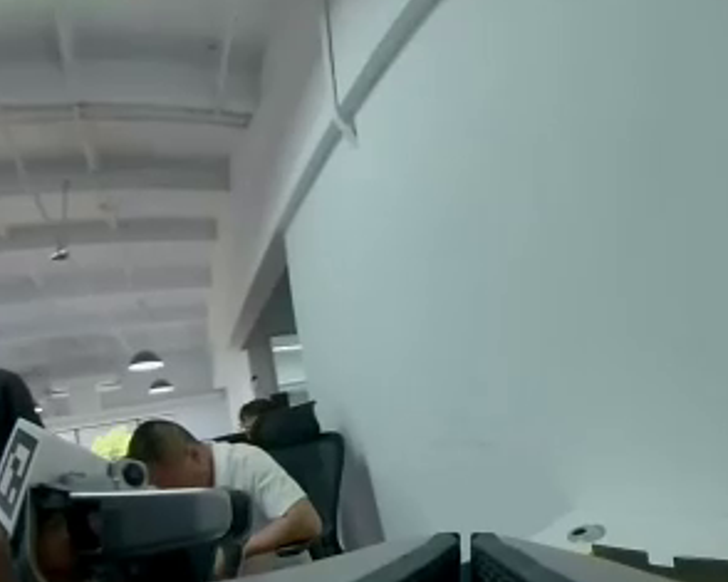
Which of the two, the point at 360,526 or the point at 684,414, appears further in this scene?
the point at 360,526

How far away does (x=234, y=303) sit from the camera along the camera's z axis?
3771mm

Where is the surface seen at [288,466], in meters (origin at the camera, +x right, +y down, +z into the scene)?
(-0.341, 0.717, 1.491)

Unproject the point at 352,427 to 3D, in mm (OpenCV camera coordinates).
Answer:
(-63, 575, 1551)

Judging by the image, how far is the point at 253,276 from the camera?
111.90 inches

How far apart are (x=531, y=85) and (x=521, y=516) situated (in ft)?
3.121

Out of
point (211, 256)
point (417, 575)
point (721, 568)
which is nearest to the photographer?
point (417, 575)

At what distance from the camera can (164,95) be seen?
249.8cm

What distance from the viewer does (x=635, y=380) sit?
48.2 centimetres

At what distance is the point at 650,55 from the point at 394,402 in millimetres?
1133

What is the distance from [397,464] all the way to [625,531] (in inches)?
34.58

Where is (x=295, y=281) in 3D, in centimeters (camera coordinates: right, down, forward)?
(-37.6, -5.6, 212.9)

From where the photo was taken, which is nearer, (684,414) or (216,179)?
(684,414)

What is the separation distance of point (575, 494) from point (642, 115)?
2.310ft

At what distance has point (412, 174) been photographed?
3.460 feet

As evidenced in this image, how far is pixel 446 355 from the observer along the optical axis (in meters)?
0.943

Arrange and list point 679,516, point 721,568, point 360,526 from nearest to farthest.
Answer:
1. point 721,568
2. point 679,516
3. point 360,526

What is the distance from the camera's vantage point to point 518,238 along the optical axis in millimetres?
710

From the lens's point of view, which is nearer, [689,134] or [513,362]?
[689,134]

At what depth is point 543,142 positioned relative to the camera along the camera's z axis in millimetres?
647

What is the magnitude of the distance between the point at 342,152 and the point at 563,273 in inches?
43.83

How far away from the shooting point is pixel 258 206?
8.530ft
